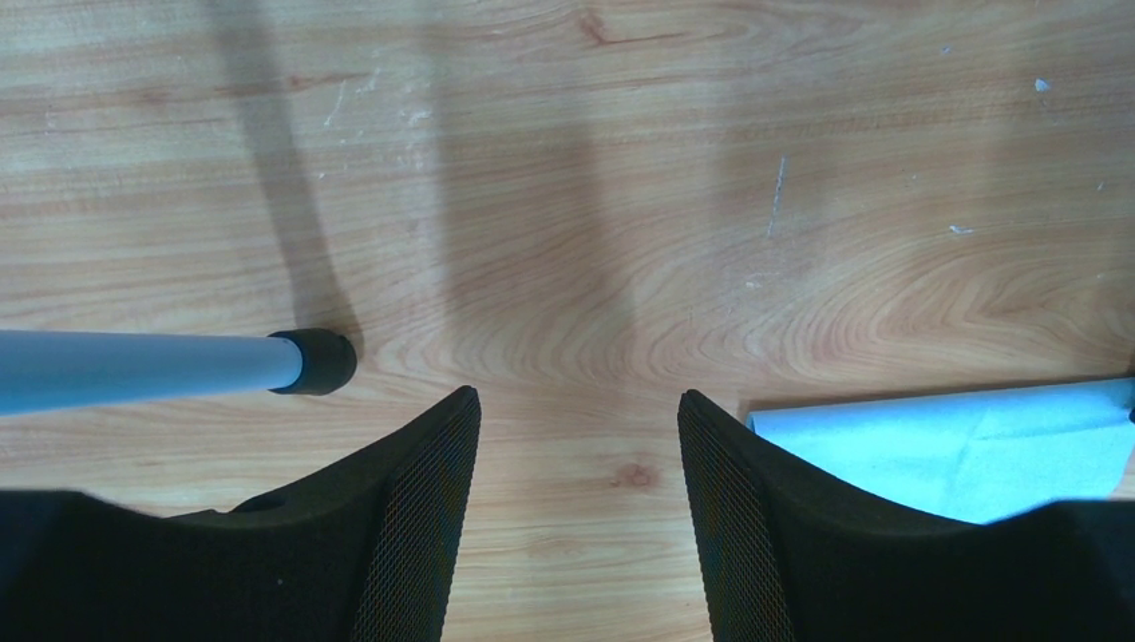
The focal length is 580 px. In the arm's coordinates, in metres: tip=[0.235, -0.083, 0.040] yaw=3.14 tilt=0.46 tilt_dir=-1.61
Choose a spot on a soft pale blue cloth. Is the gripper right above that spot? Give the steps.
Soft pale blue cloth: at (971, 455)
Where the gripper would land: (574, 343)
Error right in the picture ≈ 0.139 m
Error up in the picture ≈ -0.042 m
Picture right, in the arm's axes = (cos(yaw), sin(yaw)) = (cos(3.14), sin(3.14)) = (-1.000, 0.002)
Picture up, in the arm's axes = (-sin(yaw), cos(yaw)) = (-0.002, -1.000)
Move = error right * picture right + error up * picture up = 0.139 * (-1.000, 0.002) + (-0.042) * (-0.002, -1.000) = (-0.139, 0.042) m
Goal = tip + move = (0.235, -0.083) + (-0.139, 0.042) = (0.096, -0.041) m
Distance to move = sqrt((-0.139)^2 + 0.042^2) = 0.145 m
Lined up (within 0.02 m)? 0.145 >= 0.02, so no
